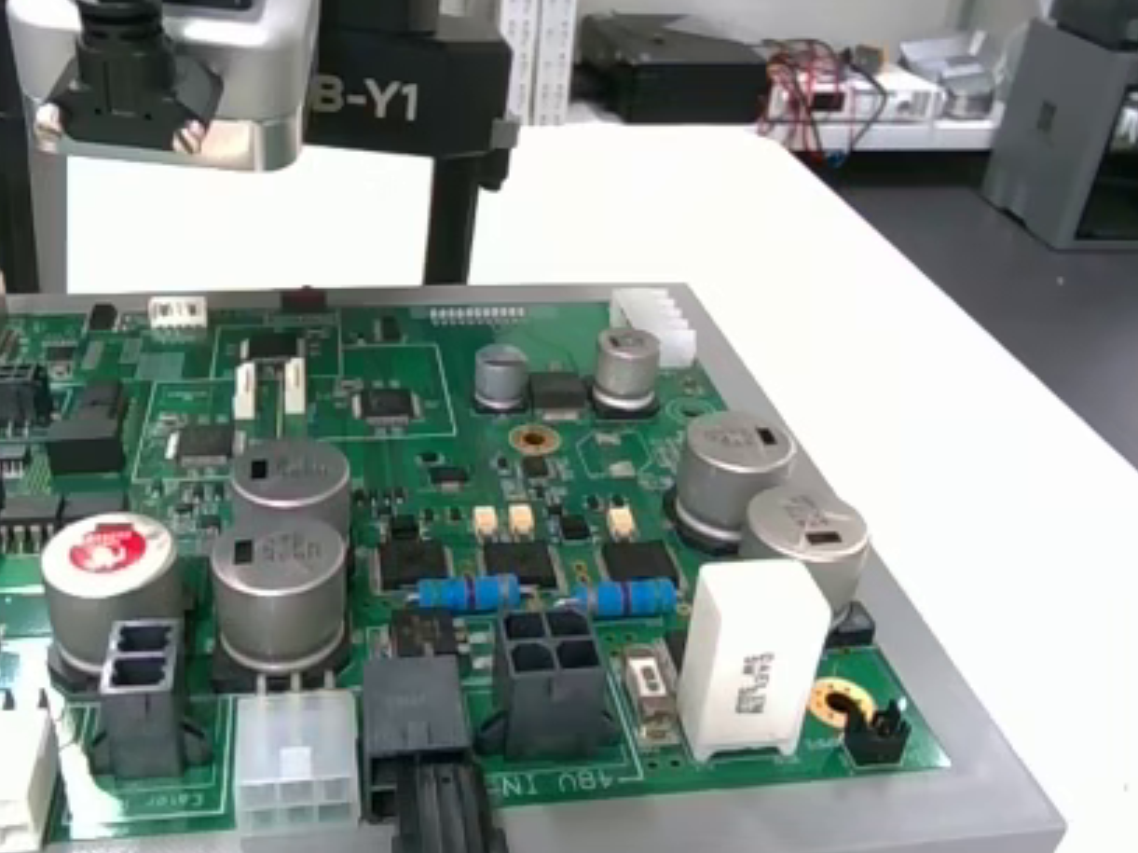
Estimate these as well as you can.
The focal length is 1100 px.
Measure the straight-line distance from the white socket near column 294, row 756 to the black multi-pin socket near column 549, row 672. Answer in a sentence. Between the white socket near column 294, row 756 and the black multi-pin socket near column 549, row 672, the distance is 3.2 centimeters.
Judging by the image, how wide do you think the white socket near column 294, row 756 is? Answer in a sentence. The white socket near column 294, row 756 has a width of 1.4 centimeters.
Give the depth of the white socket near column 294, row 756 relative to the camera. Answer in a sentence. The range from the camera to the white socket near column 294, row 756 is 12.8 centimeters.
